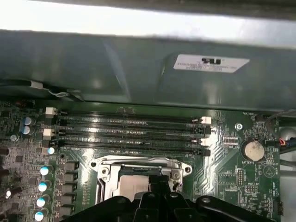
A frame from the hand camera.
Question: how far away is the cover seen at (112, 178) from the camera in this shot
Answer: The camera is 0.175 metres from the cover seen at (112, 178).

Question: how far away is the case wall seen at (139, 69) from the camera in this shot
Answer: The camera is 0.094 metres from the case wall seen at (139, 69).

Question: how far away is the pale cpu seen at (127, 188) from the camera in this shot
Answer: The camera is 0.173 metres from the pale cpu seen at (127, 188).

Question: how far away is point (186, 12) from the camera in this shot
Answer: The camera is 0.043 metres from point (186, 12).

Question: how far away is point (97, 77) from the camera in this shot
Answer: The camera is 0.120 metres from point (97, 77).

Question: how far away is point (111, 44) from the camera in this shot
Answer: The camera is 0.071 metres from point (111, 44).

